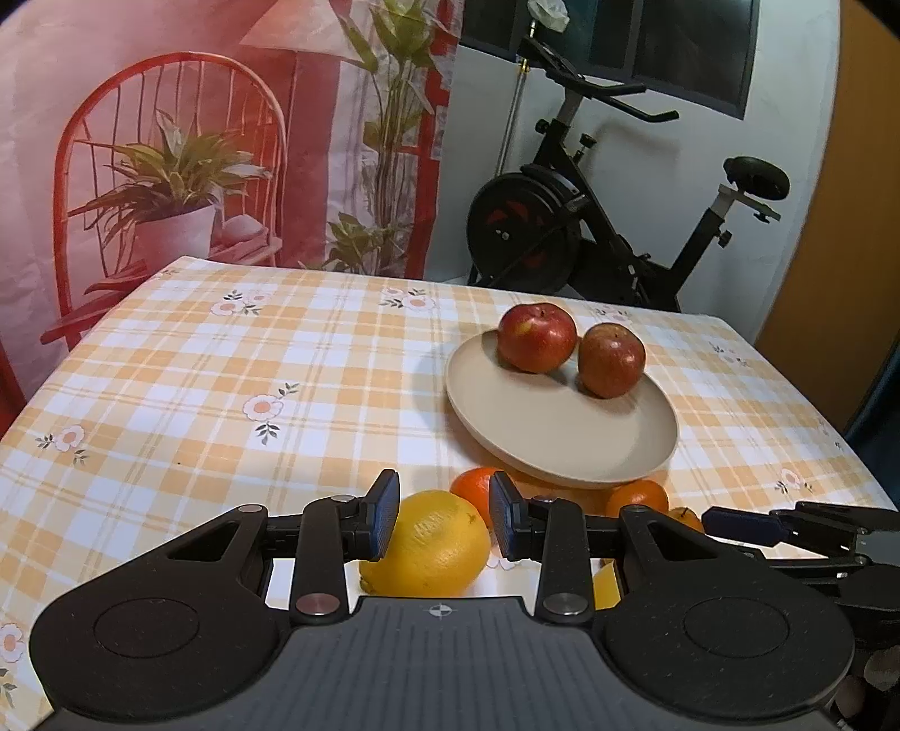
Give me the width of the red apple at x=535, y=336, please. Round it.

I'd estimate 7cm.

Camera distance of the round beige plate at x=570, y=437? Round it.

The camera is 31cm from the round beige plate at x=570, y=437.

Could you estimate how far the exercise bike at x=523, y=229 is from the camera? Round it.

139cm, roughly.

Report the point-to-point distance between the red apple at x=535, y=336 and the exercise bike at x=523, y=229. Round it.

~118cm

